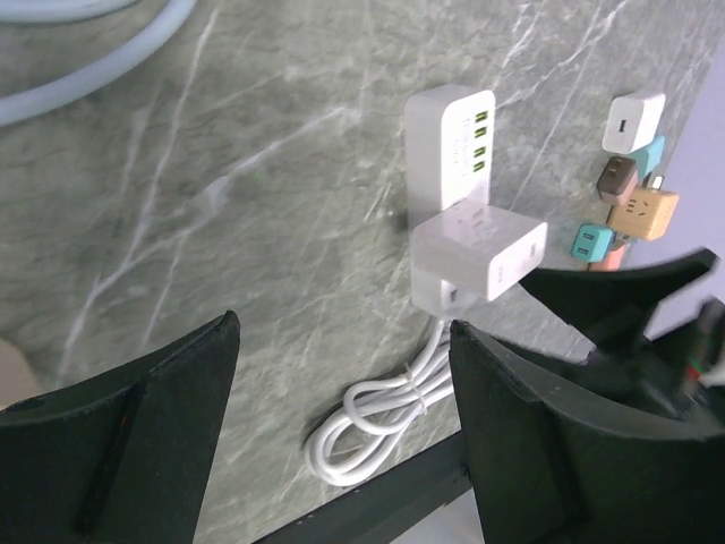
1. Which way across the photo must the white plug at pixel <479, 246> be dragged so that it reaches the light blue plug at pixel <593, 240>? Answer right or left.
right
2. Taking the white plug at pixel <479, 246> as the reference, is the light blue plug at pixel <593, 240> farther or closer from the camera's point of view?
farther
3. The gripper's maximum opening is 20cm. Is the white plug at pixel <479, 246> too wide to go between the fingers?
no
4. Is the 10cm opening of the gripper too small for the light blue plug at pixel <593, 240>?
no
